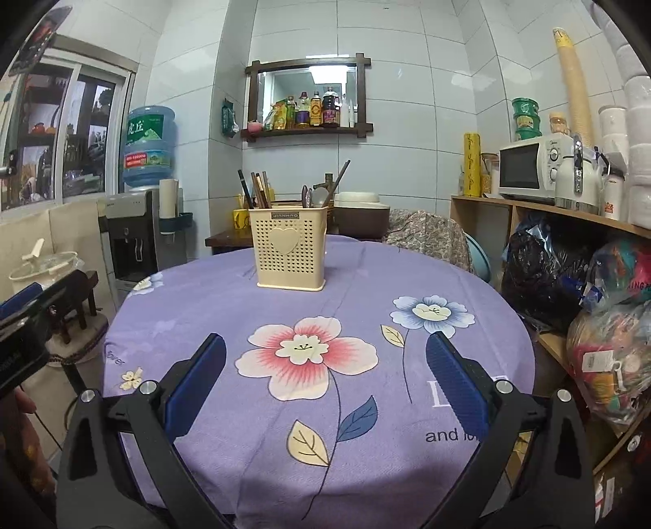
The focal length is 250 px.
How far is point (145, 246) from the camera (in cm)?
88.0
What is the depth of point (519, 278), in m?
0.642
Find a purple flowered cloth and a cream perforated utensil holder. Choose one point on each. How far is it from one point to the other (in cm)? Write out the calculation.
Purple flowered cloth: pixel (326, 421), depth ≈ 18.7 cm
Cream perforated utensil holder: pixel (288, 236), depth ≈ 44.8 cm
Offset in the image plane ≈ 19.8 cm
Depth offset = 44.8 - 18.7 = 26.1 cm
Distance = √(offset in the image plane² + depth offset²) = √(19.8² + 26.1²) = 32.8 cm
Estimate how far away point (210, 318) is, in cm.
35.9
